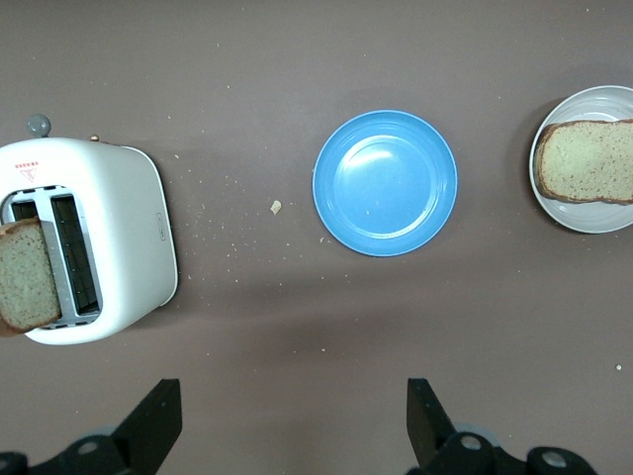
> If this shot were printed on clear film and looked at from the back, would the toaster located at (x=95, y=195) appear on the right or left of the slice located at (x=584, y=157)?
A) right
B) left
A) right
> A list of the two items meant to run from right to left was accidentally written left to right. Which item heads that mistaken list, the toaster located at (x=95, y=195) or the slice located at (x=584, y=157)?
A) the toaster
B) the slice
A) the toaster
